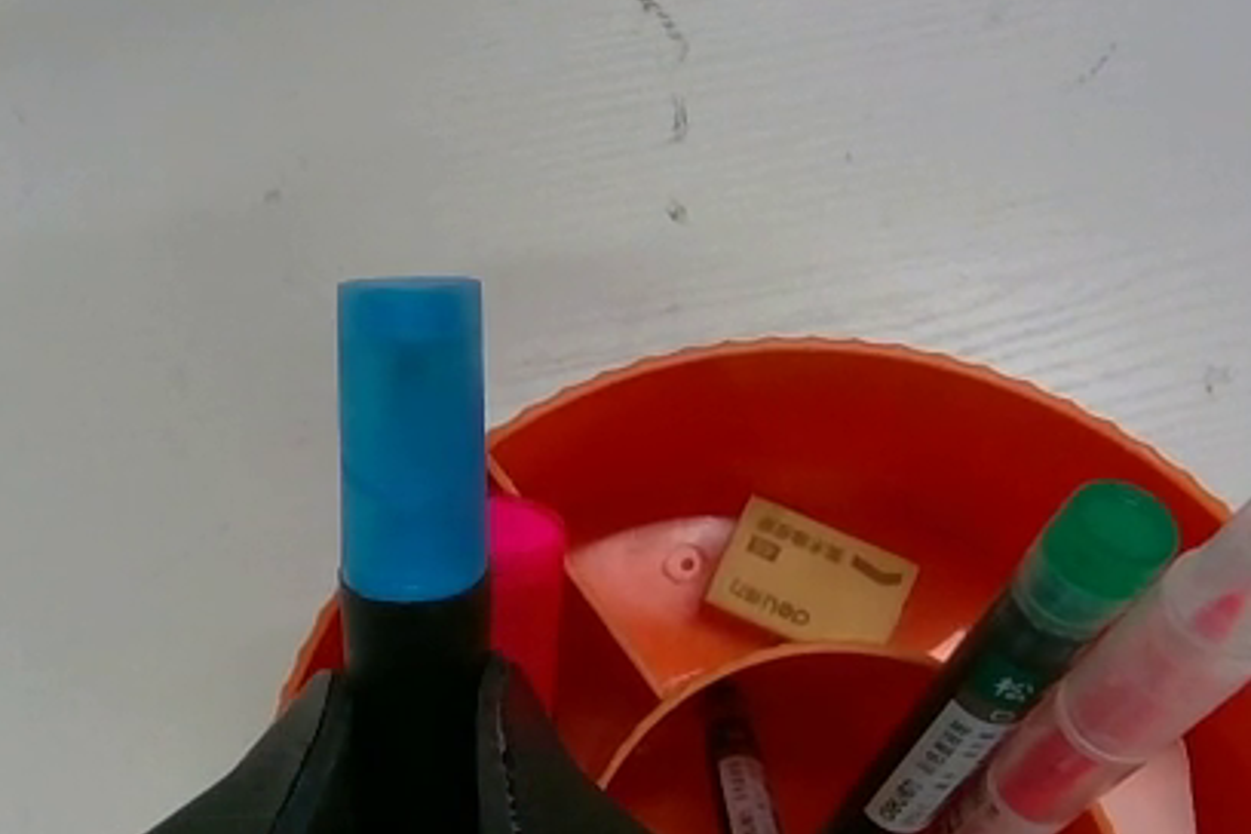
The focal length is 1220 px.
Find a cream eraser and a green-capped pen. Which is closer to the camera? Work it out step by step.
Cream eraser: at (814, 574), depth ≈ 21.6 cm
Green-capped pen: at (998, 682), depth ≈ 11.9 cm
Compare the depths: 11.9 < 21.6
Closer to the camera: green-capped pen
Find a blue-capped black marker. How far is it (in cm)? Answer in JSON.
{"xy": [415, 590], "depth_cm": 12.5}
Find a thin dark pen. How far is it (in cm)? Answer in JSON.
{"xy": [743, 786], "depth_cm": 18.8}
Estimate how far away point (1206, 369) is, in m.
0.252
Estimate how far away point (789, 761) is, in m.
0.212
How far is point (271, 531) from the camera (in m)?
0.269
